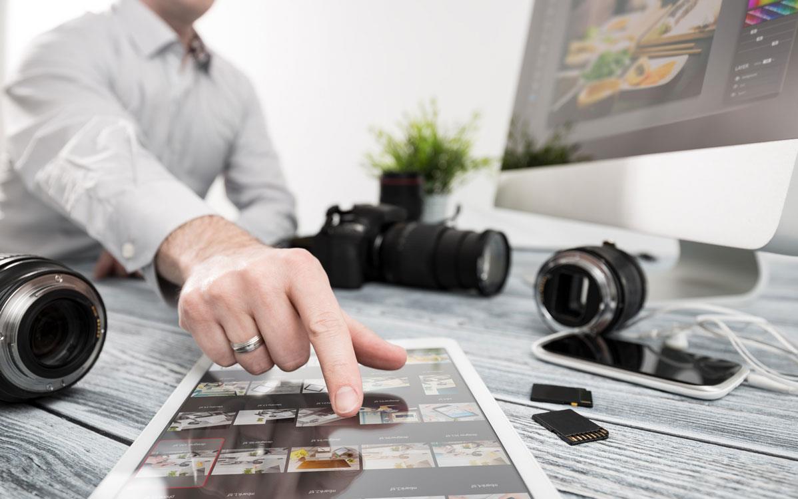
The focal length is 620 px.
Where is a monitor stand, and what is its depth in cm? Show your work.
Position in the image: (707, 276)
Opposite edges: (648, 282), (766, 268)
Span in the image = sqrt((766 - 648)^2 + (282 - 268)^2) = 119 px
Physical span: about 11.1 cm
Distance from the camera = focal length * physical span / span in the image = 620 * 11.1 / 119 = 57.8 cm
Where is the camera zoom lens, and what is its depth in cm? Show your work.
Position in the image: (444, 257)
Opposite edges: (379, 249), (508, 264)
Span in the image = sqrt((508 - 379)^2 + (264 - 249)^2) = 130 px
Physical span: about 12.3 cm
Distance from the camera = focal length * physical span / span in the image = 620 * 12.3 / 130 = 58.7 cm
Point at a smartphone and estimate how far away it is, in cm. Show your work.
Position in the image: (642, 364)
Opposite edges: (534, 343), (741, 382)
Span in the image = sqrt((741 - 534)^2 + (382 - 343)^2) = 211 px
Physical span: about 13.0 cm
Distance from the camera = focal length * physical span / span in the image = 620 * 13.0 / 211 = 38.2 cm
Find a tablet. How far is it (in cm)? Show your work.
Position in the image: (325, 447)
Opposite edges: (130, 447), (516, 434)
Span in the image = sqrt((516 - 130)^2 + (447 - 434)^2) = 386 px
Physical span: about 18.2 cm
Distance from the camera = focal length * physical span / span in the image = 620 * 18.2 / 386 = 29.2 cm
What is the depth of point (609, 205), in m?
0.50
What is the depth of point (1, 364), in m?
0.31
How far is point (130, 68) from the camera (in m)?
0.74
